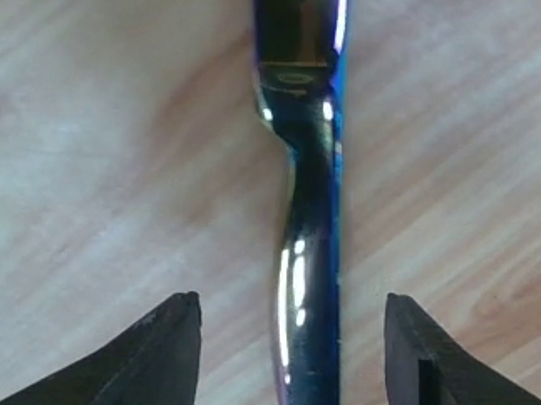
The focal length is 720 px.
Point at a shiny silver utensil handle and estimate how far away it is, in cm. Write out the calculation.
Location: (309, 285)
Edge pixels: (277, 297), (339, 297)
Size in pixels = 339 - 277 = 62 px
True size ~ 1.5 cm
Distance = focal length * true size / size in pixels = 720 * 1.5 / 62 = 17.4 cm
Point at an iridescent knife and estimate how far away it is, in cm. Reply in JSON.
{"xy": [303, 374], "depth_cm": 18.3}
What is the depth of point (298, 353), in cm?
18.1
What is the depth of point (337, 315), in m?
0.179
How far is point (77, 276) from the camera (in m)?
0.172
